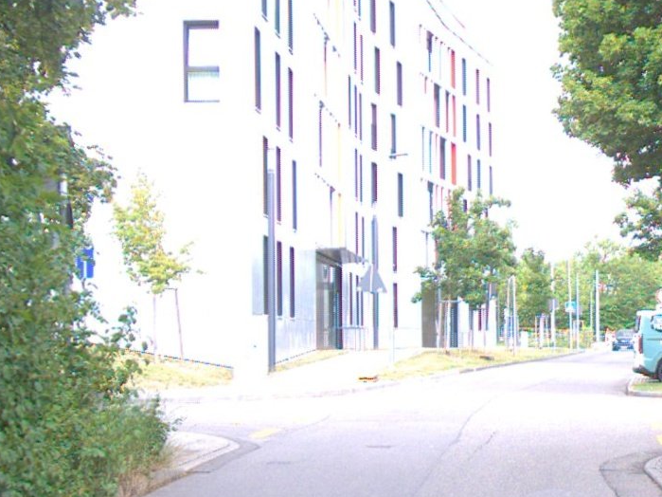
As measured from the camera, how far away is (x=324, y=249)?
2391 inches

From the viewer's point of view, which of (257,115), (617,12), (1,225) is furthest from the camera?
(257,115)

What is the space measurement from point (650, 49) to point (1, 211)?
78.6ft

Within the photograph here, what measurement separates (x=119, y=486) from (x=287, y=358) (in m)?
36.7

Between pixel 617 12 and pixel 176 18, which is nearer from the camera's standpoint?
pixel 617 12

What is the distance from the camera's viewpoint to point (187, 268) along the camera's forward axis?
41110 millimetres

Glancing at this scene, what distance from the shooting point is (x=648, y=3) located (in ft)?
110

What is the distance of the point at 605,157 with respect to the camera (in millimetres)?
37618

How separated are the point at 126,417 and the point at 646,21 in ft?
81.2

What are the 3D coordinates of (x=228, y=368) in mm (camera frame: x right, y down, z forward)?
(-2824, 3215, 43735)

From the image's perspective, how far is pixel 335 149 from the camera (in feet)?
212

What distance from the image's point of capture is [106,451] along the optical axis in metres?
13.1

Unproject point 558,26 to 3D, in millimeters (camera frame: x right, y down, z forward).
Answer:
(5405, -5067, 36330)

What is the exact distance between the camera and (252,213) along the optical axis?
144 ft

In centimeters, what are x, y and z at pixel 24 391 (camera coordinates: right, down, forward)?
(-200, 90, 1052)

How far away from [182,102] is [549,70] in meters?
12.8

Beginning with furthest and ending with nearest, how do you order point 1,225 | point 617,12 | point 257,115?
1. point 257,115
2. point 617,12
3. point 1,225

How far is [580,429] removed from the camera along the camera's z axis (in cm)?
2356

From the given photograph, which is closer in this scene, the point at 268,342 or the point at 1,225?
the point at 1,225

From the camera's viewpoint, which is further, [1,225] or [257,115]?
[257,115]

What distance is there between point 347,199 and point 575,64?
3222 cm

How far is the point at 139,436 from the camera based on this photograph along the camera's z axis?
1410 cm

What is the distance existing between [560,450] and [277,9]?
31.9 meters
